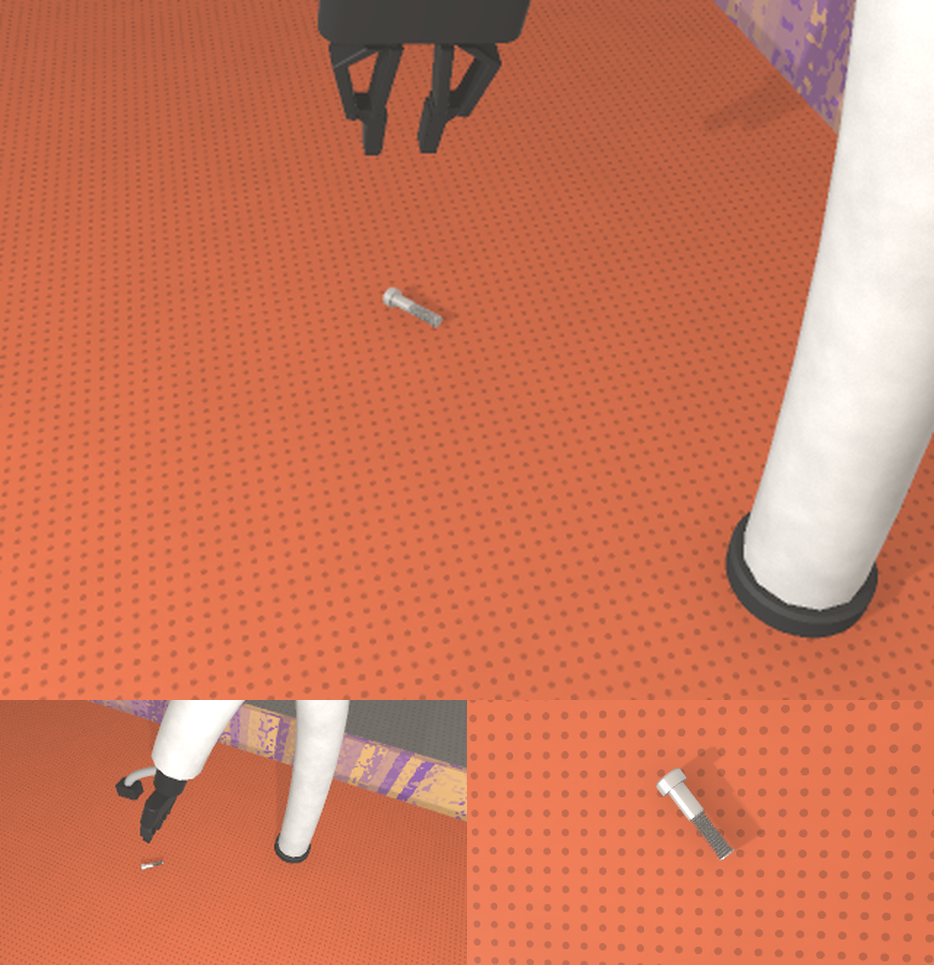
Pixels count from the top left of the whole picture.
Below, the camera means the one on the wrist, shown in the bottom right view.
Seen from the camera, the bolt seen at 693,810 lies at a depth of 27 centimeters.
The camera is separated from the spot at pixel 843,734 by 28 centimeters.
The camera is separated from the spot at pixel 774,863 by 28 centimeters.
